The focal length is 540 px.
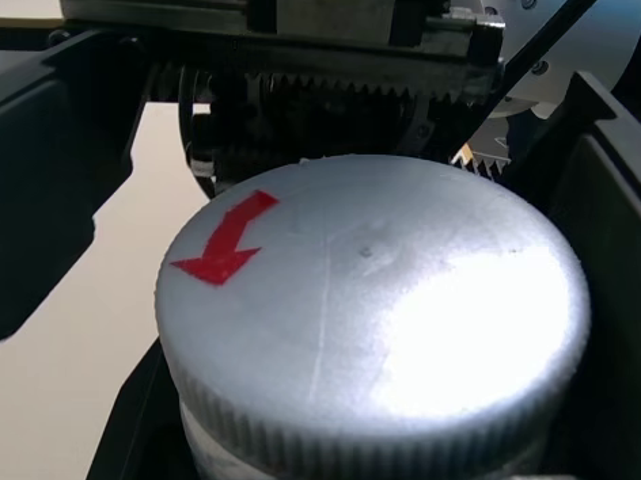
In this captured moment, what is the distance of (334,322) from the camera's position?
0.077 meters

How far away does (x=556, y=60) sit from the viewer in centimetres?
18.4

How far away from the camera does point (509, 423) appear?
0.069m

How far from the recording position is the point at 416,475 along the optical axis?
69 mm

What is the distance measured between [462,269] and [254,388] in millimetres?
37

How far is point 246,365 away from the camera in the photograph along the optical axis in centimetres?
7.2

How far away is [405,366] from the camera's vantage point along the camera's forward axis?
0.073 m

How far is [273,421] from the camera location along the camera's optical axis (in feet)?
0.226

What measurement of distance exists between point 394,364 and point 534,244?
0.109ft

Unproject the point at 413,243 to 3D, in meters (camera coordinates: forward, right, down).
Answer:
(0.088, 0.015, 0.001)

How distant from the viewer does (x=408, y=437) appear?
0.220ft

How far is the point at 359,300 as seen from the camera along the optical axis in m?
0.080

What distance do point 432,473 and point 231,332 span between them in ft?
0.109

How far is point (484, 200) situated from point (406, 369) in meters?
0.039

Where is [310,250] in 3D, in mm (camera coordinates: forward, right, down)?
(87, -2, 2)

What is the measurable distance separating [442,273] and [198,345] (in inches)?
1.51

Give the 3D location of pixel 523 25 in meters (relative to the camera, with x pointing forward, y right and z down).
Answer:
(0.175, 0.065, -0.068)

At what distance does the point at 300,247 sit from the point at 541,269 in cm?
3.8
